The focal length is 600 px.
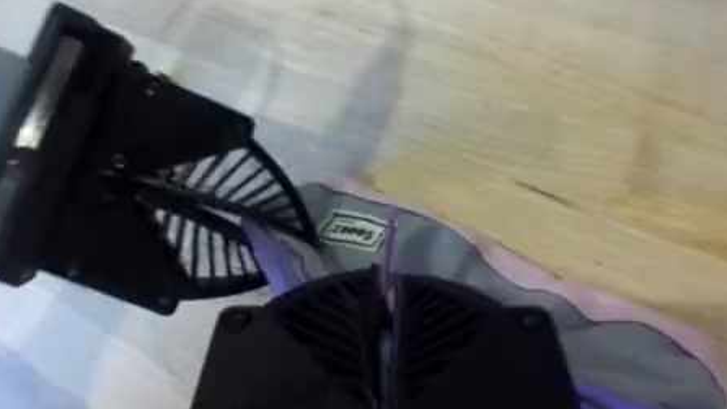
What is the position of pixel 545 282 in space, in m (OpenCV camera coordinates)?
(0.089, 0.038, 0.288)

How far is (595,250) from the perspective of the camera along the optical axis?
0.950 ft

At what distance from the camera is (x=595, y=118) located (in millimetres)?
305

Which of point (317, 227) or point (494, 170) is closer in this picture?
point (317, 227)

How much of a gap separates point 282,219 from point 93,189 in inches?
3.05

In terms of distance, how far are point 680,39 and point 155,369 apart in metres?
0.344

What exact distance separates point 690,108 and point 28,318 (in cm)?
41.9

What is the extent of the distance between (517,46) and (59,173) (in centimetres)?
23.6

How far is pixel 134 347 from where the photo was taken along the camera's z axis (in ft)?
1.210

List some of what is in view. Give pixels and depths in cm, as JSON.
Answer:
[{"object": "label", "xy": [354, 232], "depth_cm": 28.0}, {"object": "bag", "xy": [616, 357], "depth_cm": 24.6}]

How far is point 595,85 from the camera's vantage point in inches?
12.15

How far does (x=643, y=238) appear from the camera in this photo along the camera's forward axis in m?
0.284

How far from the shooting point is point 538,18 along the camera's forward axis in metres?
0.328

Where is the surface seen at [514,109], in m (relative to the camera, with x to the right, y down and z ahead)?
(0.081, -0.051, 0.321)

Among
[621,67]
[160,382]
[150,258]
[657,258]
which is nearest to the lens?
[150,258]

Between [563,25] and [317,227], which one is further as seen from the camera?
[563,25]

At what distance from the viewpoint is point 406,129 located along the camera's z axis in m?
0.340

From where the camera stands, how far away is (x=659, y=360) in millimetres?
241
